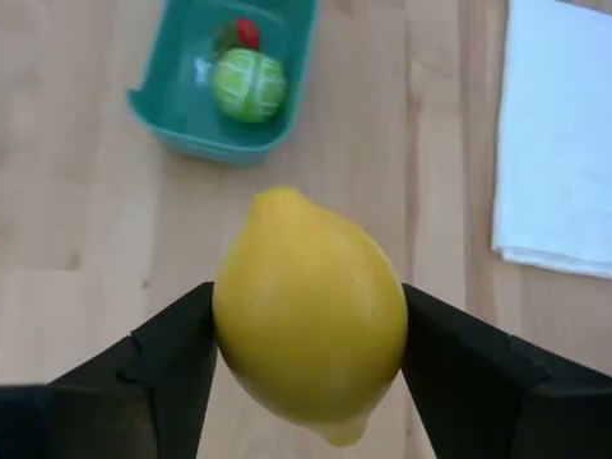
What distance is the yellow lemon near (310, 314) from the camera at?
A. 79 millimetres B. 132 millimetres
A
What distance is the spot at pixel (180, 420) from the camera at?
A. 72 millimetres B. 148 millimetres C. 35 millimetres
A
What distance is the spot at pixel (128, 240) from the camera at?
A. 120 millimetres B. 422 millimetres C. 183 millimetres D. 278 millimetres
D
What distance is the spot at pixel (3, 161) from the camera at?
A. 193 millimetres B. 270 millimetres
B
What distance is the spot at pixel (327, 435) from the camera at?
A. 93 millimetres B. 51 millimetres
A
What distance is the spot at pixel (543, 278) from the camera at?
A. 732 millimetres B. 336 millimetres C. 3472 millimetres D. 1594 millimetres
B
